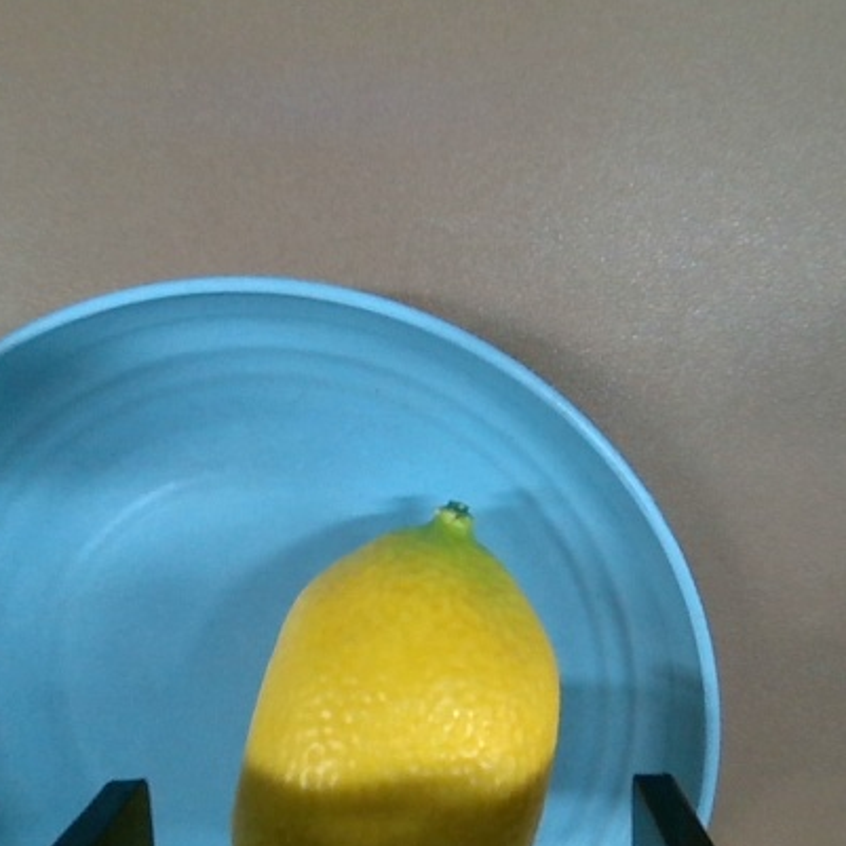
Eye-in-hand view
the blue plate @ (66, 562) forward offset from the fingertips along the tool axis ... 0.030 m
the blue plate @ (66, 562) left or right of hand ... left
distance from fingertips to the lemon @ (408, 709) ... 0.034 m
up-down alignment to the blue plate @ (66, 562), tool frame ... 0.040 m up
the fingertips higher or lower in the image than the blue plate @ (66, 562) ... lower
